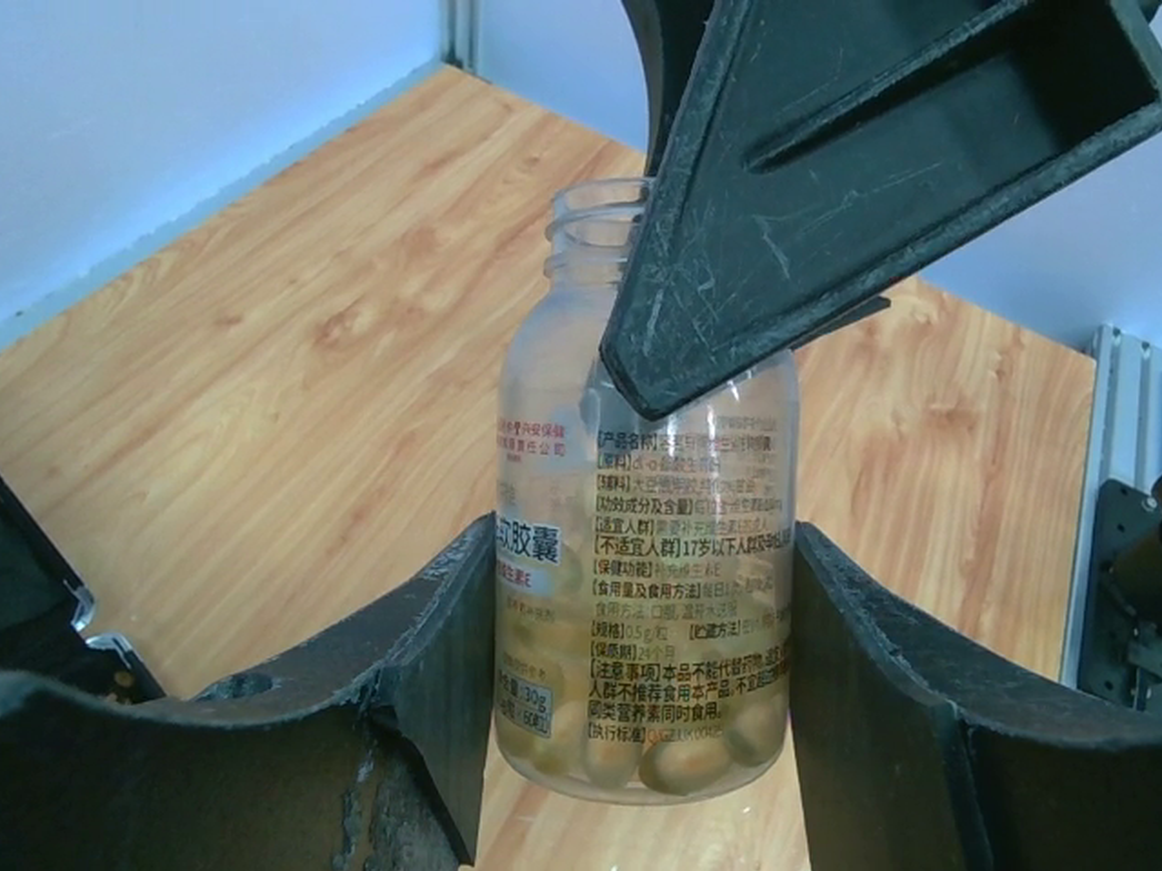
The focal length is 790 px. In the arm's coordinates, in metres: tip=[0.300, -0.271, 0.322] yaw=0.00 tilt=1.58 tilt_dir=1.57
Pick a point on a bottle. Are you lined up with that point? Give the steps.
Bottle: at (644, 504)
Going straight down, the gripper lands at: (648, 535)
Gap right in the picture ≈ -0.006 m
Gap up in the picture ≈ -0.017 m (measured parallel to the ground, though from here the point appears above the landing spot)
Picture right, in the arm's axes = (cos(yaw), sin(yaw)) = (cos(0.00), sin(0.00)) = (1.000, 0.000)
Picture up, in the arm's axes = (-sin(yaw), cos(yaw)) = (0.000, 1.000)
Move = gap right × picture right + gap up × picture up = -0.006 × (1.000, 0.000) + (-0.017) × (0.000, 1.000) = (-0.006, -0.017) m
Goal = tip + move = (0.300, -0.271) + (-0.006, -0.017) = (0.294, -0.288) m
Distance to move = √((-0.006)² + (-0.017)²) = 0.018 m
Lined up (within 0.02 m)? 0.018 < 0.02, so yes
